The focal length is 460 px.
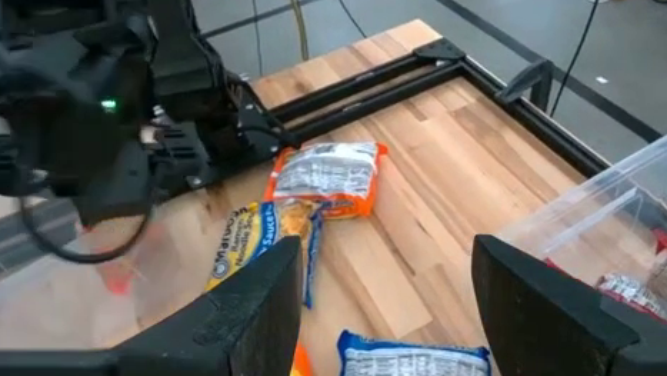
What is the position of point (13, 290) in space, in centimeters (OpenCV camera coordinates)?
(-37.0, 11.9, 54.9)

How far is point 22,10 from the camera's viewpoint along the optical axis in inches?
11.75

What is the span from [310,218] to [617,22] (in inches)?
92.55

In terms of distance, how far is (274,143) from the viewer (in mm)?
623

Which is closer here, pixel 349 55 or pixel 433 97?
pixel 433 97

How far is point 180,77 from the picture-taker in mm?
511

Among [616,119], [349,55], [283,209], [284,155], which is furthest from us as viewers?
[616,119]

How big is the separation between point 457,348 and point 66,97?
35.9 centimetres

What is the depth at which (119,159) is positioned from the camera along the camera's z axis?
0.320 m

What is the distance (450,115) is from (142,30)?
0.433 m

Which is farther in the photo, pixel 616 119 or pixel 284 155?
pixel 616 119

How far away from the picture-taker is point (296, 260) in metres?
0.094

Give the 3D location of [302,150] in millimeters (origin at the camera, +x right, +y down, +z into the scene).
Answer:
(-40, -48, 603)

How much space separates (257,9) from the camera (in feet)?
8.890

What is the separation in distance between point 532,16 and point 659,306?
7.664 feet

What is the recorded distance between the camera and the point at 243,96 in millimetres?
681

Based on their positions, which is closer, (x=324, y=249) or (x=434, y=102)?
(x=324, y=249)

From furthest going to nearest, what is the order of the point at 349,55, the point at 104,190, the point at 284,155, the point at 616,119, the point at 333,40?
the point at 333,40, the point at 616,119, the point at 349,55, the point at 284,155, the point at 104,190

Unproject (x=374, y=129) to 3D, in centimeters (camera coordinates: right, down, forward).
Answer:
(5.9, -8.3, 64.9)

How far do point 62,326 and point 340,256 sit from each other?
311mm

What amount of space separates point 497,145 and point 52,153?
49.5 cm

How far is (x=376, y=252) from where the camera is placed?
51.6 centimetres

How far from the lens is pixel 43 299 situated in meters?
0.540
